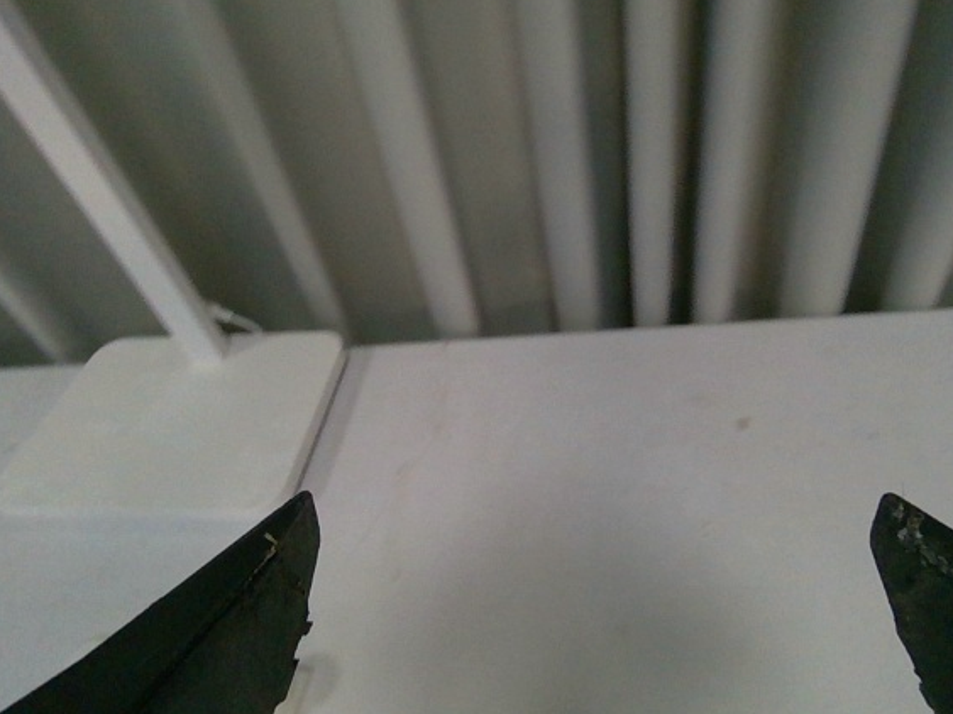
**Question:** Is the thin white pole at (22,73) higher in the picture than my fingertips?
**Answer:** yes

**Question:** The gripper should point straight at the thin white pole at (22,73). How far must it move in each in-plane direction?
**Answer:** 26.8 cm to the left, then 2.5 cm up

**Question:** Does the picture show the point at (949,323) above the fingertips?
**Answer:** yes

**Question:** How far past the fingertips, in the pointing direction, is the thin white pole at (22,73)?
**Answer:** 29.5 cm

